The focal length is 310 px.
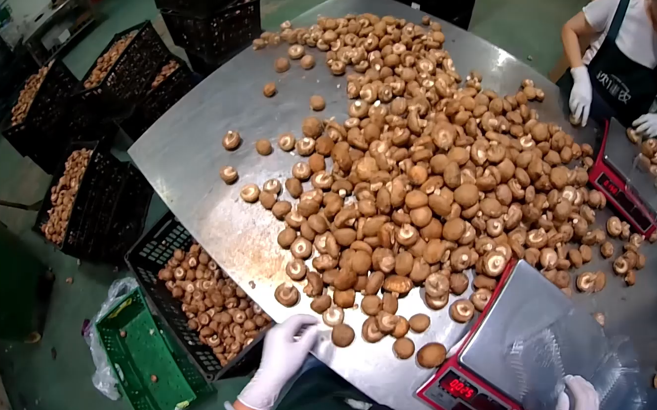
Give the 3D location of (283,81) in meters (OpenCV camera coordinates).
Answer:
(-0.137, -0.364, 0.844)

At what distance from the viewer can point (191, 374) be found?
111.9 centimetres

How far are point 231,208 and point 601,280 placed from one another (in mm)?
910

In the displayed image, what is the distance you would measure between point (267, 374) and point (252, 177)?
452 millimetres

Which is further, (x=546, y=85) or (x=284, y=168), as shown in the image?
(x=546, y=85)

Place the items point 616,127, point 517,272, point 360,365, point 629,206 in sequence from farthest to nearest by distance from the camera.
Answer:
point 616,127 → point 629,206 → point 360,365 → point 517,272

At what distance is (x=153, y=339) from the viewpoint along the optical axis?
1.348 m

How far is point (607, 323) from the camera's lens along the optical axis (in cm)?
48.3

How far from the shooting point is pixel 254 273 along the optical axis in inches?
24.06

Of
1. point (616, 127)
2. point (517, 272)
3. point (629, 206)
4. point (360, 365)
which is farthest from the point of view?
point (616, 127)

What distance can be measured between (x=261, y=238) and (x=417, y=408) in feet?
1.547

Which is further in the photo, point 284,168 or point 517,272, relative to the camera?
point 284,168

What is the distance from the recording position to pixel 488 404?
39.7 centimetres

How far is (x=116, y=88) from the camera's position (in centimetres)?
128.1

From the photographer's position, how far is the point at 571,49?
70.5 centimetres

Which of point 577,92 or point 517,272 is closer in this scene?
point 517,272

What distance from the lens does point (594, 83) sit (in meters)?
0.674

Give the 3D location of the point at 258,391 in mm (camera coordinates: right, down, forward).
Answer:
(-105, 264, 368)

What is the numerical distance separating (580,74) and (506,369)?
0.933 meters

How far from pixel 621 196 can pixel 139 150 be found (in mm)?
1438

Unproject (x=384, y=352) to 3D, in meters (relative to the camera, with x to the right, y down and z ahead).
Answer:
(0.105, 0.282, 0.528)

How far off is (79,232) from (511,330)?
64.75 inches

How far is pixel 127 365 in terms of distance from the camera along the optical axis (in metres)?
1.206
